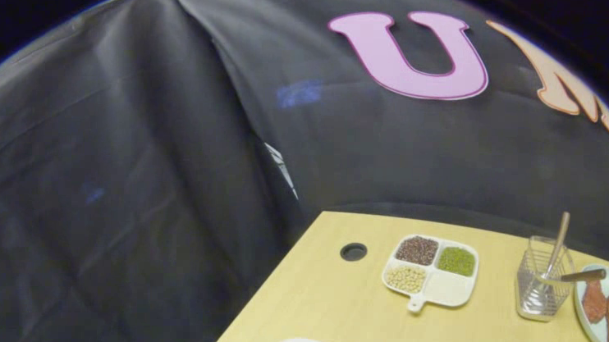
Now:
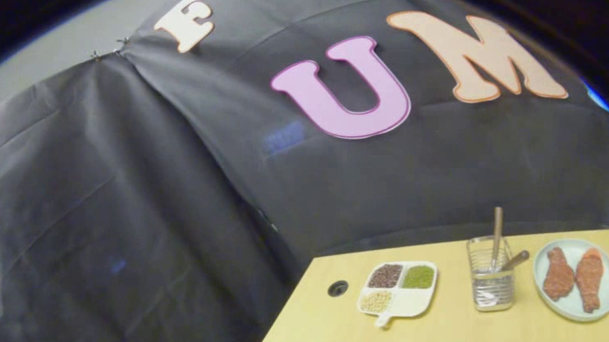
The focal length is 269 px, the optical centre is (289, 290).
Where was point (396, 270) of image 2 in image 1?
[431, 246]
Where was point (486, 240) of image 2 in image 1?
[542, 242]
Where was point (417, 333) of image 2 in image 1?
[452, 326]
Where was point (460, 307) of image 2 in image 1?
[501, 307]
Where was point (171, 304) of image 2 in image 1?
[140, 241]
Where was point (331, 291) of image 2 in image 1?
[344, 253]
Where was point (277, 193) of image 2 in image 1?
[299, 131]
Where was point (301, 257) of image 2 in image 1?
[306, 205]
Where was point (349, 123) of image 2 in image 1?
[410, 80]
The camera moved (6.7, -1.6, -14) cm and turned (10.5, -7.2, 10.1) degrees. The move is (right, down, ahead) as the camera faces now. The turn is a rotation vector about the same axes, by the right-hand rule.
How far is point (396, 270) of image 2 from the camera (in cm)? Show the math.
Match in image 1: (431, 246)
Lens distortion: too large to triangulate
Estimated depth ≈ 57.2 cm
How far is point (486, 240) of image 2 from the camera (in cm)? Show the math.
Match in image 1: (542, 242)
Lens distortion: too large to triangulate
Estimated depth ≈ 37.6 cm
